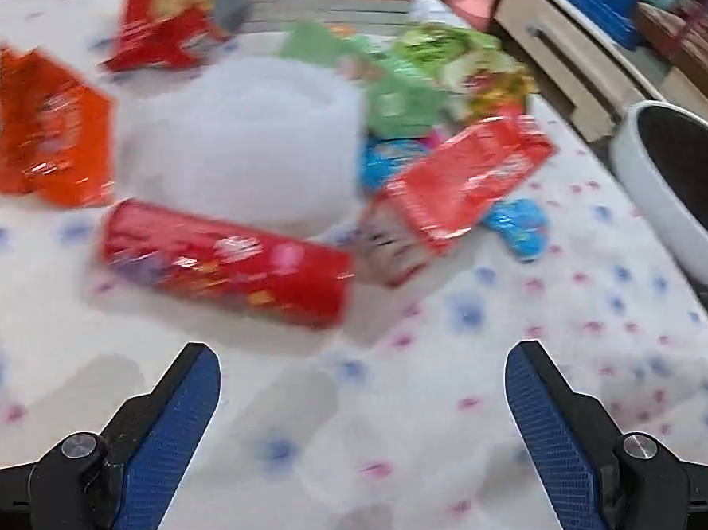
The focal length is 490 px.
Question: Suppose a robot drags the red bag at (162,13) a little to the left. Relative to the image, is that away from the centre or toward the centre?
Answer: Away from the centre

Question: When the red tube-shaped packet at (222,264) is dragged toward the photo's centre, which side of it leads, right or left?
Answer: Right

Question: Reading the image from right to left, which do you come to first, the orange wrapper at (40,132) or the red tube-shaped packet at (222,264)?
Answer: The red tube-shaped packet

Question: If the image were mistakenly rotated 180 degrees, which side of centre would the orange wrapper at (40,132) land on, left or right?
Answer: Right

